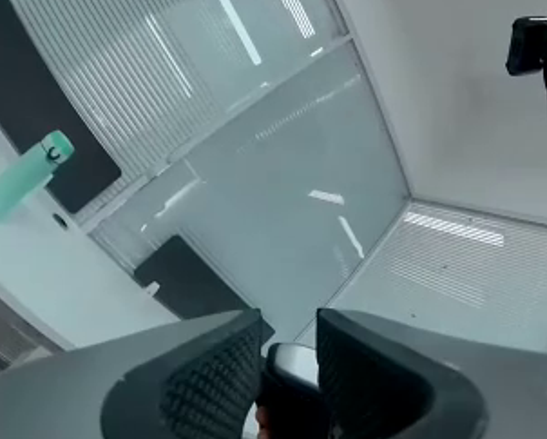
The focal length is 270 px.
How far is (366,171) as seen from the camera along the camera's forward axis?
63.65 inches

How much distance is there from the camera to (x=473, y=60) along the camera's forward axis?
1.26 metres

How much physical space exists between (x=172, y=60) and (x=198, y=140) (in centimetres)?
33.4

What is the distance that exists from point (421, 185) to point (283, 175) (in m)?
1.26

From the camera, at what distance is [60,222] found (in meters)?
0.76

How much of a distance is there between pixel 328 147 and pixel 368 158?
0.35 m

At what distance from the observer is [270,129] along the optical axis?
47.93 inches

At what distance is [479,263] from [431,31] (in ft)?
4.79

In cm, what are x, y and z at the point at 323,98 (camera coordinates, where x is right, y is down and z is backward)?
(25.9, -62.9, -132.5)

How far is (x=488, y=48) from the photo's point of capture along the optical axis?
45.27 inches

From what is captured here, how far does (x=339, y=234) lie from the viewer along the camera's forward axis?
5.290 ft

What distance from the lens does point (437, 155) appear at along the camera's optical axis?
6.063 feet

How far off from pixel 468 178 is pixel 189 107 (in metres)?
1.90

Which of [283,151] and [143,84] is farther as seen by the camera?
[283,151]

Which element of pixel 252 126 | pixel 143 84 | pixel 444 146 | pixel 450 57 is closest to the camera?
pixel 143 84

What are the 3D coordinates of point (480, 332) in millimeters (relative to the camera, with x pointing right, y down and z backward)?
(990, 586, -1105)

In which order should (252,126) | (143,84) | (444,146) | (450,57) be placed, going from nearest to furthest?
(143,84), (252,126), (450,57), (444,146)

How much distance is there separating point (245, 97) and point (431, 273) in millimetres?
1412

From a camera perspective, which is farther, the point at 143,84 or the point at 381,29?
the point at 381,29

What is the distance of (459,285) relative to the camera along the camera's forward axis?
4.348ft

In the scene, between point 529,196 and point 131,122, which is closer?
point 131,122

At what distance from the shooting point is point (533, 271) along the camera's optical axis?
1104 millimetres

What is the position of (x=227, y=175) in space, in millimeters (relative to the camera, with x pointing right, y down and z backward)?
(-201, -190, -1166)
